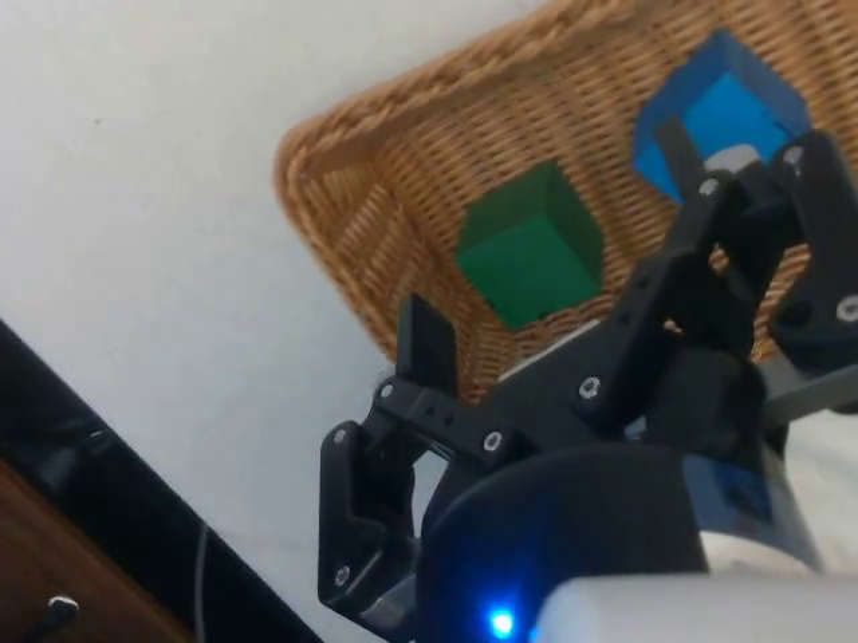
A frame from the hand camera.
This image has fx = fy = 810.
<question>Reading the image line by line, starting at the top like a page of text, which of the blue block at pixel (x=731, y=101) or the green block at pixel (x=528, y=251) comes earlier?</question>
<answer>the blue block</answer>
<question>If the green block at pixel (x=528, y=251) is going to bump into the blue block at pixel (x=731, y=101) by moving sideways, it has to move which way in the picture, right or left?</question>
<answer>right</answer>
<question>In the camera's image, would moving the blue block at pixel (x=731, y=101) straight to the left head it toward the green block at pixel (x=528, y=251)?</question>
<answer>yes</answer>
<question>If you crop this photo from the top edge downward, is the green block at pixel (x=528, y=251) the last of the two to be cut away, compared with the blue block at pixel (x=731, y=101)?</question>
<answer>yes</answer>
